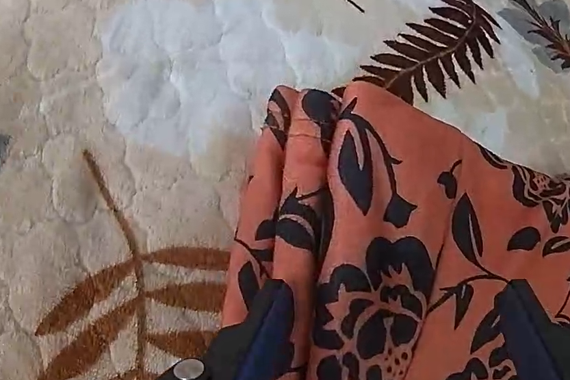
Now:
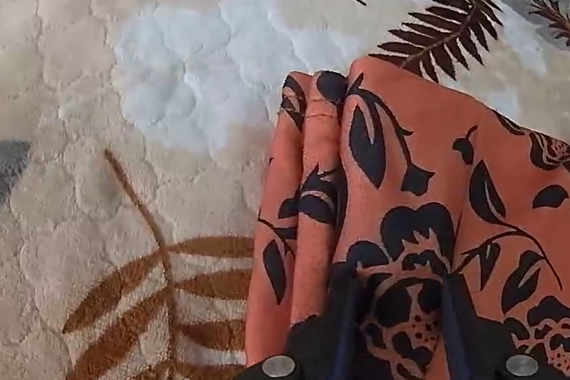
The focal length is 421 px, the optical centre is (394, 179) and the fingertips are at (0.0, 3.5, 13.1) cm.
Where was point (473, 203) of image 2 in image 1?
[456, 237]
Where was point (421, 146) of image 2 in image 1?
[407, 177]
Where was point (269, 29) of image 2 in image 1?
[262, 29]
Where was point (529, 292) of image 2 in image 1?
[496, 333]
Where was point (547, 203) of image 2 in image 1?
[522, 245]
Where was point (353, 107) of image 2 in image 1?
[344, 131]
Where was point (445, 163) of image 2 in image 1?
[428, 196]
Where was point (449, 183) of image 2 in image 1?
[431, 217]
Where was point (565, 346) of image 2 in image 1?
out of view
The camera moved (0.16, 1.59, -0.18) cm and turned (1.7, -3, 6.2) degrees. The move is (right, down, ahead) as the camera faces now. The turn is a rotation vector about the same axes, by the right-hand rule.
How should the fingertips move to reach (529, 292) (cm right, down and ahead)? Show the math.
Match in image 1: (496, 333)
Lens distortion: significant, but it mostly cancels in the depth
With the camera's turn undone = (496, 333) rotated by (-1.7, 3, -6.2) degrees = (538, 336)
Parallax in y = 336 − 292 = 44 px
Pixels from centre = 336 − 179 = 157 px
Depth = (focal length × move down − pixels from centre × move ahead) ÷ parallax = (421 × 1.59 − 157 × (-0.18)) ÷ 44 = (669.39 − (-28.26)) ÷ 44 = 697.65 ÷ 44 = 15.9 cm
Right of the camera ≈ 5.4 cm
Down from the camera ≈ 4.5 cm
Offset = (right, down, depth) − fingertips = (5.4, 4.5, 15.9) − (0.0, 3.5, 13.1) = (5.4, 1.0, 2.8) cm
Between the fingers? no
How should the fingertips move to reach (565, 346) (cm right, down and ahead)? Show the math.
Match in image 1: out of view, so can't triangulate
Estimated depth ≈ 14.5 cm
Right of the camera ≈ 6.7 cm
Down from the camera ≈ 6.5 cm
Offset = (right, down, depth) − fingertips = (6.7, 6.5, 14.5) − (0.0, 3.5, 13.1) = (6.7, 3.0, 1.4) cm
Between the fingers? no
